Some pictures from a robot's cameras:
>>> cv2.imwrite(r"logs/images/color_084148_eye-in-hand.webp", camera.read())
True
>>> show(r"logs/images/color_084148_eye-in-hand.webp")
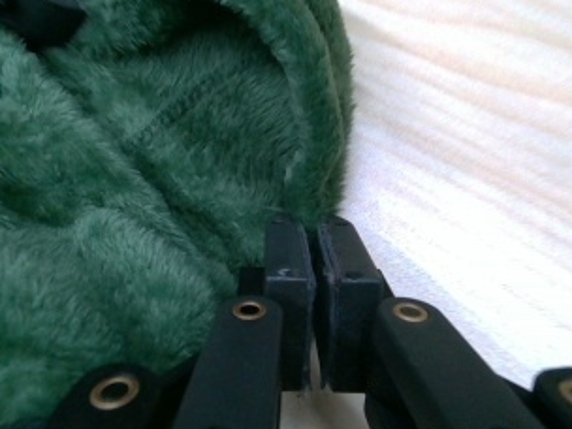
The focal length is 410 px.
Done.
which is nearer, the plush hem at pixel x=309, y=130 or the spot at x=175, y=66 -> The plush hem at pixel x=309, y=130
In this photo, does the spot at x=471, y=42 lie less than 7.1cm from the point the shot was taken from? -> No
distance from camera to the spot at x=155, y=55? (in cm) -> 11.8cm
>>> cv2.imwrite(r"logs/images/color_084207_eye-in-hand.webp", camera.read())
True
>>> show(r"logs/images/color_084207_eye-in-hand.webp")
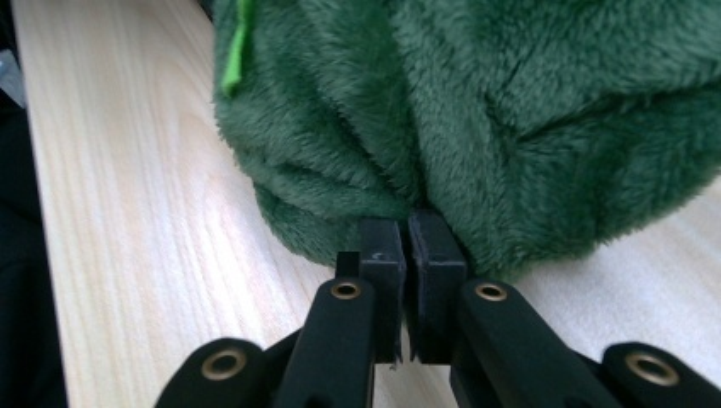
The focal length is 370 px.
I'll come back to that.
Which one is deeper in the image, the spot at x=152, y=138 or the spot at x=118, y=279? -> The spot at x=152, y=138
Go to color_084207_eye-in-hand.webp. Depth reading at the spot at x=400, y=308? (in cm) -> 7.5cm
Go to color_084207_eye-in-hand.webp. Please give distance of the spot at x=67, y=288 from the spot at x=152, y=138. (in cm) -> 6.7cm
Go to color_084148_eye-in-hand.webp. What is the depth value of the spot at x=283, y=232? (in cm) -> 8.9cm
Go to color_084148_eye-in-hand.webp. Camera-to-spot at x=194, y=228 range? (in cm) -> 9.7cm
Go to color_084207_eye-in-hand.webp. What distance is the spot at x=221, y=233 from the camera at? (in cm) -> 13.3cm
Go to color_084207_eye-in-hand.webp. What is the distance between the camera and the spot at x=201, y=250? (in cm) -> 13.2cm
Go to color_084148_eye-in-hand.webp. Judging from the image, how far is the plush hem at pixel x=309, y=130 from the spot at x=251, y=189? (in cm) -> 2.0cm
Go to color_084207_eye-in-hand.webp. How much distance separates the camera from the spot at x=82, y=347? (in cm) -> 12.6cm
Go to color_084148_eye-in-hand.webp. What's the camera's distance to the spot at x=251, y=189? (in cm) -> 10.1cm
